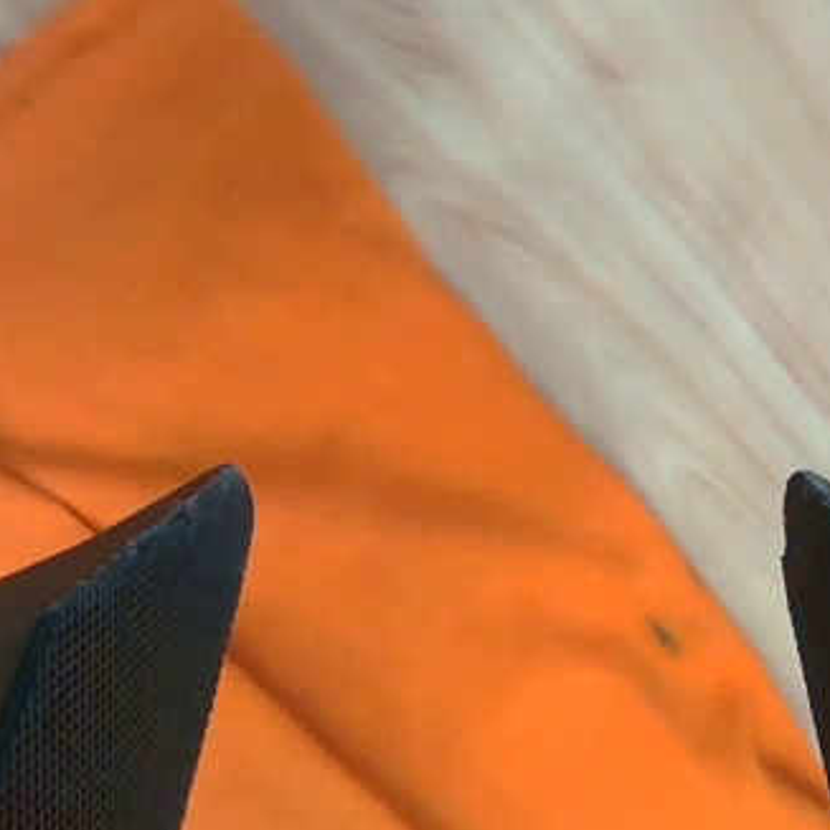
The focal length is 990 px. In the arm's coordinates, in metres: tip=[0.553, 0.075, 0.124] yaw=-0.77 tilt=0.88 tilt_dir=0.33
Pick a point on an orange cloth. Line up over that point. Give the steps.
Orange cloth: at (498, 750)
Spot straight below the gripper: (330, 422)
Error right in the image ≈ 0.047 m
Error up in the image ≈ -0.093 m
Image right, in the arm's axes = (cos(yaw), sin(yaw)) = (cos(-0.77), sin(-0.77)) = (0.718, -0.696)
Image up, in the arm's axes = (-sin(yaw), cos(yaw)) = (0.696, 0.718)
Move = error right × image right + error up × image up = 0.047 × (0.718, -0.696) + (-0.093) × (0.696, 0.718) = (-0.031, -0.099) m
Target = tip + move = (0.553, 0.075) + (-0.031, -0.099) = (0.522, -0.024) m
Distance to move = √((-0.031)² + (-0.099)²) = 0.104 m
Lined up already (within 0.02 m)? 0.104 ≥ 0.02, so no
